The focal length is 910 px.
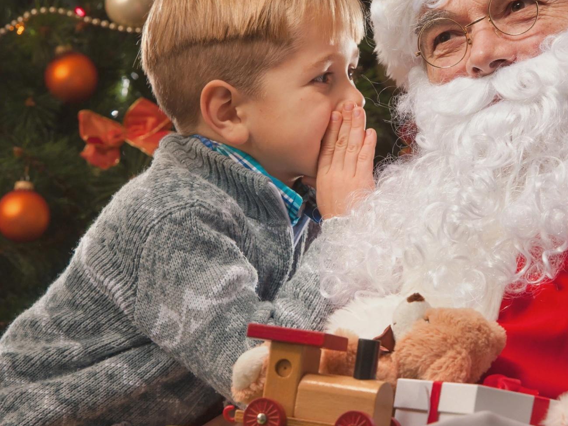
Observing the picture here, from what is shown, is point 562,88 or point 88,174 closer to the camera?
point 562,88

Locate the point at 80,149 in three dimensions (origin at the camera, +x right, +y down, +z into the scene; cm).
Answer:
(-62, -19, 284)

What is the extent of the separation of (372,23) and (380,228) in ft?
1.66

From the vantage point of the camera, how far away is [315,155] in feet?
6.19

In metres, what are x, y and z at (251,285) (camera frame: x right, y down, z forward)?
(-0.06, 0.13, 1.61)

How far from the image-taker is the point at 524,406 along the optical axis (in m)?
1.19

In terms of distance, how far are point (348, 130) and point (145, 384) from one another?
2.09 ft

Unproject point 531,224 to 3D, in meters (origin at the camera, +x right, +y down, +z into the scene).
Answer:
(0.44, 0.02, 1.59)

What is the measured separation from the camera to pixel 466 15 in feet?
5.84

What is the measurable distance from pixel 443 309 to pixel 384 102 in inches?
70.3

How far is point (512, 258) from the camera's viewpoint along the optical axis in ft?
5.23

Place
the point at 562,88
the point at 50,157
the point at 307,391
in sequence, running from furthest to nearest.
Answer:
the point at 50,157, the point at 562,88, the point at 307,391

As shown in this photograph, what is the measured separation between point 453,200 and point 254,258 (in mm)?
393

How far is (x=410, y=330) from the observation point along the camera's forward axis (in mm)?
1312

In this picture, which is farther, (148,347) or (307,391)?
(148,347)

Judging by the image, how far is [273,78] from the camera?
1855 millimetres

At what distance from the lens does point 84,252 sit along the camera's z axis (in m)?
1.79

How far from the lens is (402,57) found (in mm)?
2009

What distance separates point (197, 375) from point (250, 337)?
1.06 ft

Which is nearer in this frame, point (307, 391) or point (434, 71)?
point (307, 391)

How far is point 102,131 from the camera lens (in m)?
2.64

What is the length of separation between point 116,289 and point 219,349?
280mm

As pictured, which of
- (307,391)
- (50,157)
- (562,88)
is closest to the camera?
(307,391)
